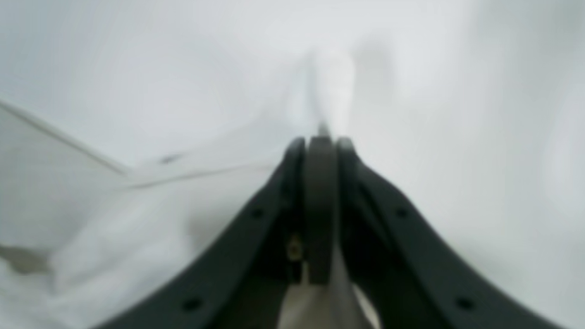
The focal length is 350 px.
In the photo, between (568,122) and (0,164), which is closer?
(568,122)

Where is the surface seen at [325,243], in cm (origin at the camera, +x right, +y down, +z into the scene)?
(0.9, 2.2, 9.6)

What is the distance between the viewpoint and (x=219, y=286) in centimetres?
6.4

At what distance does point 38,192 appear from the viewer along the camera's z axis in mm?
255

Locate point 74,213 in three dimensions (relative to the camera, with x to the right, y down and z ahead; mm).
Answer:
(-140, 32, 239)

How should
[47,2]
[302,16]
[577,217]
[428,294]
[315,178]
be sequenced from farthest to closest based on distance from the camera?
[47,2] → [302,16] → [577,217] → [315,178] → [428,294]

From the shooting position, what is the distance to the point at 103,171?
240 mm

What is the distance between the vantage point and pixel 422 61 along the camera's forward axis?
7.10 inches

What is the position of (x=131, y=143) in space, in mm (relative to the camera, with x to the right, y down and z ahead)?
(-103, -13, 238)

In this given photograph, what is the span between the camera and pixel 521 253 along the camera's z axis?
0.469ft

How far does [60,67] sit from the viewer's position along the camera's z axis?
0.280 meters

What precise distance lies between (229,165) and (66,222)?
12.2 centimetres

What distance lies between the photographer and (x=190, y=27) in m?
0.244

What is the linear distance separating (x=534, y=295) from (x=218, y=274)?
5.63 inches

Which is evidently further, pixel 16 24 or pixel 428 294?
pixel 16 24

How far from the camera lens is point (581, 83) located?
15.0 centimetres

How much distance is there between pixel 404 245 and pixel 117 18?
0.912ft

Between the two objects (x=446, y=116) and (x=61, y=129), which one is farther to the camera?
(x=61, y=129)

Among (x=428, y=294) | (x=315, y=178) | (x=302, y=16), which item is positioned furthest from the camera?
(x=302, y=16)

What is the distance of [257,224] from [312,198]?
19mm

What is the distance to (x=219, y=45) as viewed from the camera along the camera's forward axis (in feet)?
0.760

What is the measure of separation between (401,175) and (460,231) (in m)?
0.038

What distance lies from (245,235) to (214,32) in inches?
7.50
